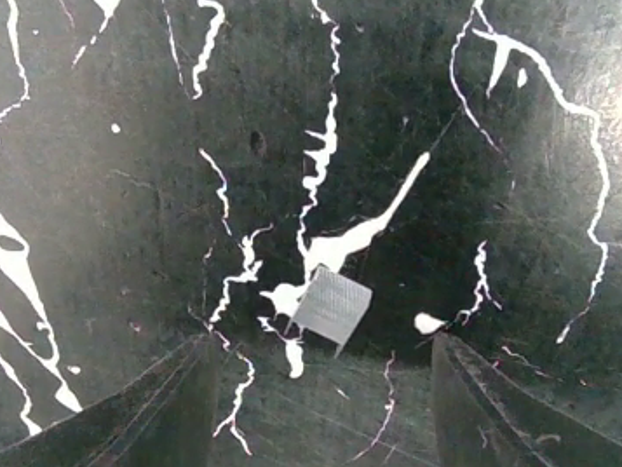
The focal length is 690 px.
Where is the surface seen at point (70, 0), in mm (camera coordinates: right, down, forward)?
(-44, -43, 128)

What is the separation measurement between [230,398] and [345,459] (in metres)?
0.034

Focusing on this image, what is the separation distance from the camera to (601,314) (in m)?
0.137

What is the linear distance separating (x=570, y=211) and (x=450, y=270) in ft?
0.086

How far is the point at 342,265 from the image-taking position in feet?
0.473

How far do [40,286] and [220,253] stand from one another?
0.048 meters

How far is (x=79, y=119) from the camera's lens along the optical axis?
140 millimetres

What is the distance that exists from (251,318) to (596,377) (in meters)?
0.077

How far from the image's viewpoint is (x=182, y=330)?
0.162 m

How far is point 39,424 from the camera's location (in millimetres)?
190

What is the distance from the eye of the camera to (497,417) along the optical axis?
97mm

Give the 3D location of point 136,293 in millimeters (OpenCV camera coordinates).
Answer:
(-40, 14, 159)

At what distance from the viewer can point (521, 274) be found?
0.137 m

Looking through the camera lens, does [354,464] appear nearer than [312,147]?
No

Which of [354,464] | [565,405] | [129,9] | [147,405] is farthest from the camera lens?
[354,464]

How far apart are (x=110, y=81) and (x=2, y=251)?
5.5 centimetres

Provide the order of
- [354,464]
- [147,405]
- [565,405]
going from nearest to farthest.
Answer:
[147,405] → [565,405] → [354,464]

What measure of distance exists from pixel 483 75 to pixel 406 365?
0.067 metres

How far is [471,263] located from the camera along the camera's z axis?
0.138 meters

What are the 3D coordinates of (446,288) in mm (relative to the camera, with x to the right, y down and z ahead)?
(28, 12, 142)

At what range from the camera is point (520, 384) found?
150 mm

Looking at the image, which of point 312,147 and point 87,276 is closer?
point 312,147

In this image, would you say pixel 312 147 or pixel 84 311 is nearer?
pixel 312 147
